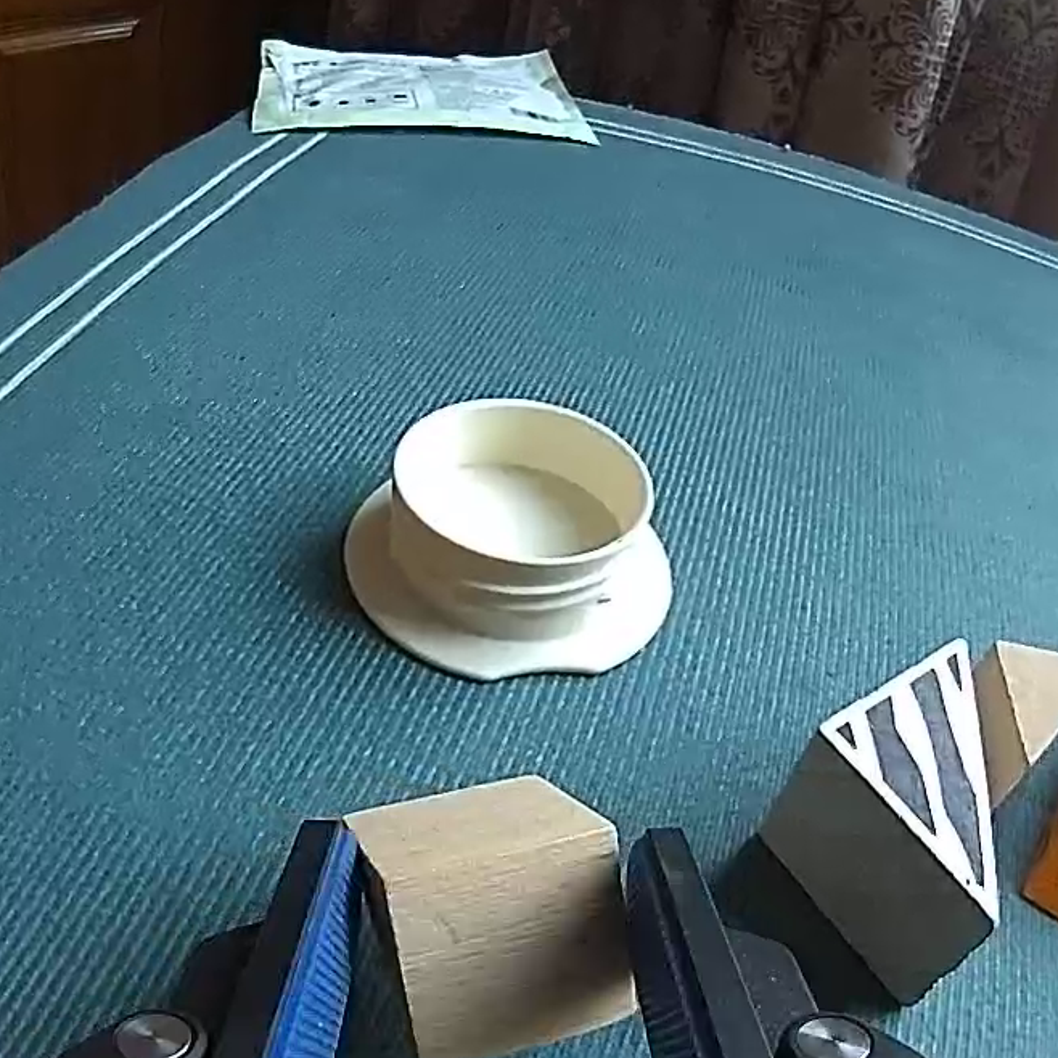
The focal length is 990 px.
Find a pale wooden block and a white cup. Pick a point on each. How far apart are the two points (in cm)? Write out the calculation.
Pale wooden block: at (497, 885), depth ≈ 11.2 cm
White cup: at (515, 500), depth ≈ 18.9 cm
Difference across the image ≈ 5.2 cm
Depth difference = 18.9 − 11.2 = 7.7 cm
Total distance = √(difference across the image² + depth difference²) = √(5.2² + 7.7²) = 9.3 cm
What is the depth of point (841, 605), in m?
0.203
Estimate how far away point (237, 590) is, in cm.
18.5
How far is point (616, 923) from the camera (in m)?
0.115
